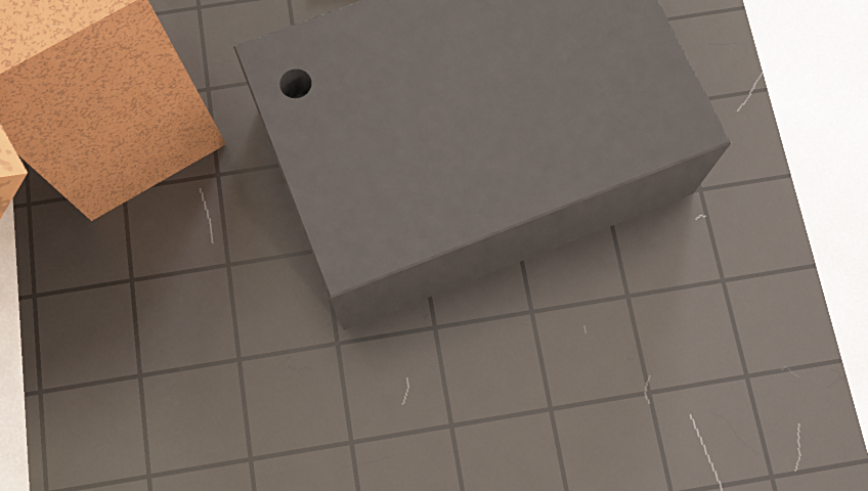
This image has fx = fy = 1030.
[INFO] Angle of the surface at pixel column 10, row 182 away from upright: 0°
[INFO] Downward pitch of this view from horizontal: 74°
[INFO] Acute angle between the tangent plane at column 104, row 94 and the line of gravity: 0°
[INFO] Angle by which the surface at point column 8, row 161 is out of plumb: 46°
